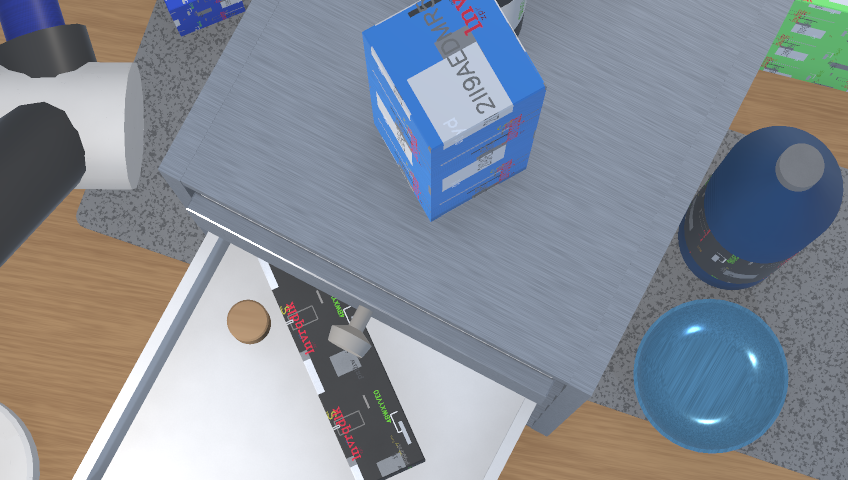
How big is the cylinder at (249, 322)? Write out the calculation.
True size ~ 2.9 cm
Edges: (249, 300), (249, 343)
Size in pixels = 343 - 300 = 43 px
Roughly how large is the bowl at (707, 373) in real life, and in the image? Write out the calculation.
True size ~ 12.3 cm
Edges: (655, 321), (765, 430)
Size in pixels = sqrt((765 - 655)**2 + (430 - 321)**2) = 155 px
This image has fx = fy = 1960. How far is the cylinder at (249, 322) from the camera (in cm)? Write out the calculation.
Distance from the camera = focal length * true size / size in pixels = 1960 * 2.9 / 43 = 132.2 cm
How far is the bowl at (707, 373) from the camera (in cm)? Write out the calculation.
Distance from the camera = focal length * true size / size in pixels = 1960 * 12.3 / 155 = 155.5 cm
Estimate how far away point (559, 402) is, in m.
1.281
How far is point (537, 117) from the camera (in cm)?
102.9
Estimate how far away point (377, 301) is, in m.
1.180
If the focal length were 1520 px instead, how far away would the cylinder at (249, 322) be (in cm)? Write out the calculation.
Distance from the camera = focal length * true size / size in pixels = 1520 * 2.9 / 43 = 102.5 cm
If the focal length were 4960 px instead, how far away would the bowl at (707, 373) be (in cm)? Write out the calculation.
Distance from the camera = focal length * true size / size in pixels = 4960 * 12.3 / 155 = 393.6 cm
